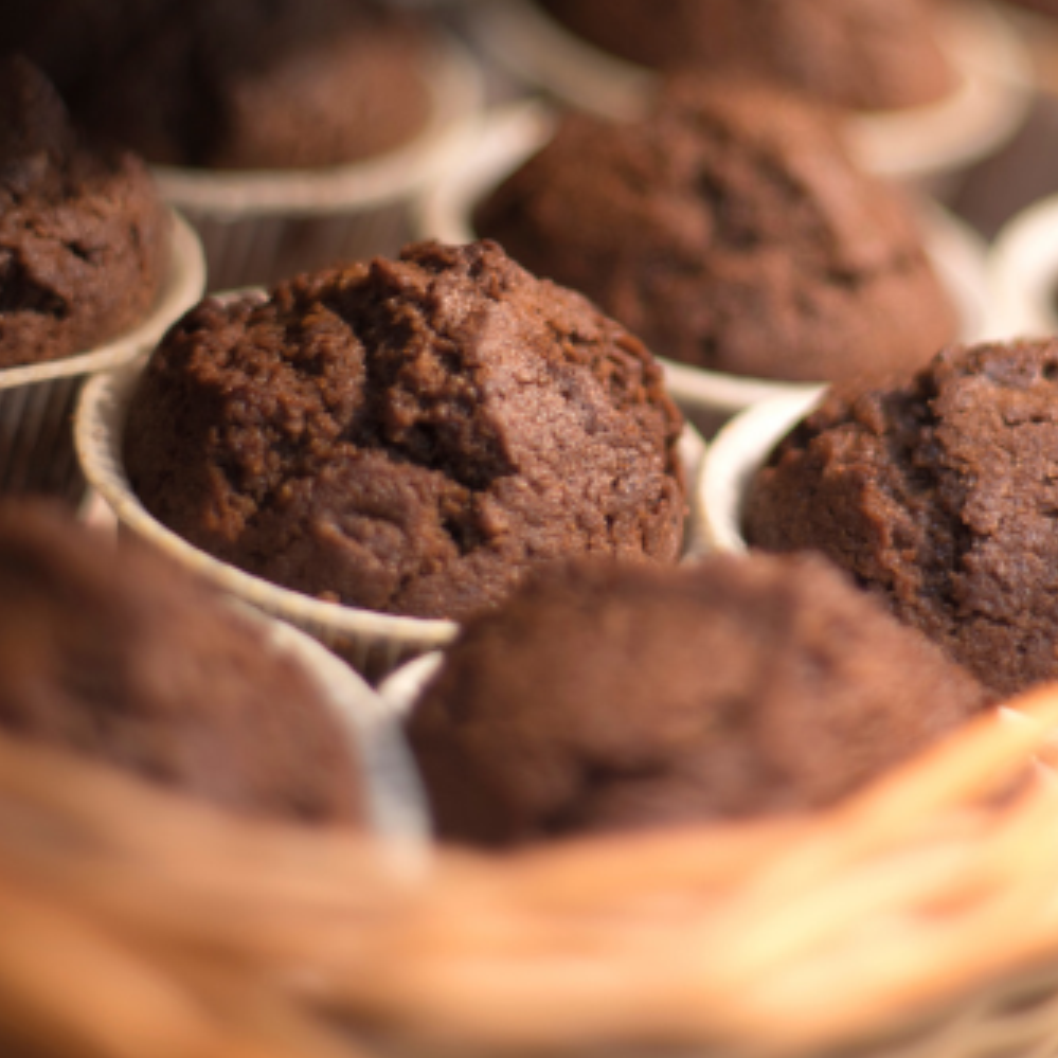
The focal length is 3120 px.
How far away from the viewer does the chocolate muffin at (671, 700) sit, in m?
0.315 metres from the camera.
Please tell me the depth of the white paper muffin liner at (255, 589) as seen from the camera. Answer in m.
0.372 metres or so.
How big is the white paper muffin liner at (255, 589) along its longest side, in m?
Maybe 0.072 metres.
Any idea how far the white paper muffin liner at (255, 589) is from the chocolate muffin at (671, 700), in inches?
My estimate is 3.0 inches.
